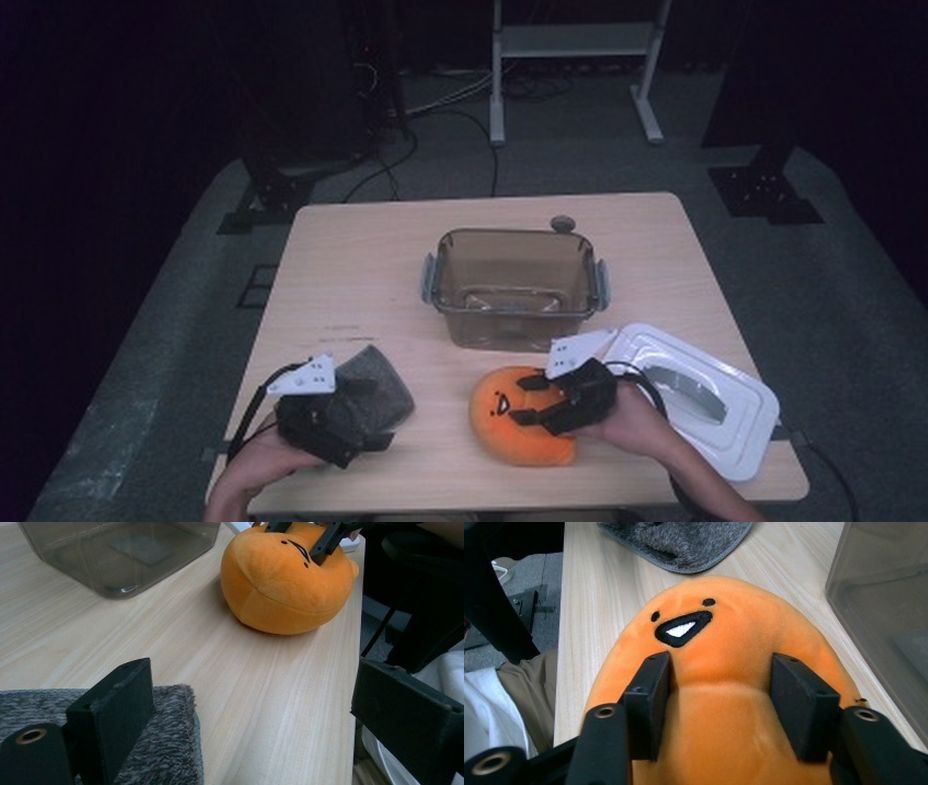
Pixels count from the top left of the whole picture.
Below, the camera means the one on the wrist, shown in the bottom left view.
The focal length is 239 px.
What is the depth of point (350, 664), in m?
0.244
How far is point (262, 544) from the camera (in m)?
0.196
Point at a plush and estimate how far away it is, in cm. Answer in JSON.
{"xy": [284, 582], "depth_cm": 19.8}
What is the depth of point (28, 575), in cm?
23.5
